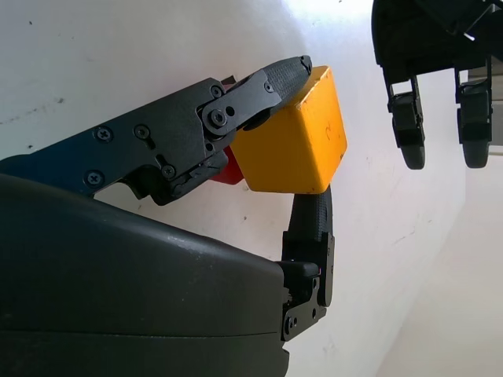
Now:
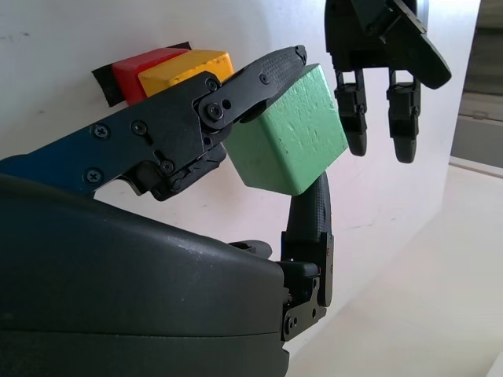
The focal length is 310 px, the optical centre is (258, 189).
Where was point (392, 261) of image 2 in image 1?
[433, 264]
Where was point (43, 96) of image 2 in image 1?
hidden
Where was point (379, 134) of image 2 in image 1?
hidden
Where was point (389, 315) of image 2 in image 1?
[446, 323]
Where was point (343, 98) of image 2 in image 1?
[399, 110]
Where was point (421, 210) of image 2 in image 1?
[449, 205]
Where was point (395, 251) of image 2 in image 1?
[434, 253]
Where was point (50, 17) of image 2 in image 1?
[86, 74]
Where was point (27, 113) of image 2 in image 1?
hidden
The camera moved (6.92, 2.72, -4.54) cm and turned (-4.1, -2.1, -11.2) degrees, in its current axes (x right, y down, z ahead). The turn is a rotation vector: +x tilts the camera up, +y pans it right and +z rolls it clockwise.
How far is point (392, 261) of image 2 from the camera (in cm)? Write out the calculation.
Match in image 1: (433, 264)
Lens distortion: small
With the camera's turn undone = (433, 264) rotated by (4.1, 2.1, 11.2) degrees = (429, 276)
Disparity in x = 429 - 392 = 37 px
Pixels from centre = 429 - 258 = 171 px
Depth = (focal length * move right - pixels from centre * move ahead) / disparity = (310 * 6.92 - 171 * (-4.54)) / 37 = (2145.2 - (-776.34)) / 37 = 2921.54 / 37 = 79.0 cm
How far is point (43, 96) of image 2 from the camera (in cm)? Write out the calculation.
Match in image 1: hidden, so can't triangulate
Estimated depth ~ 22.0 cm
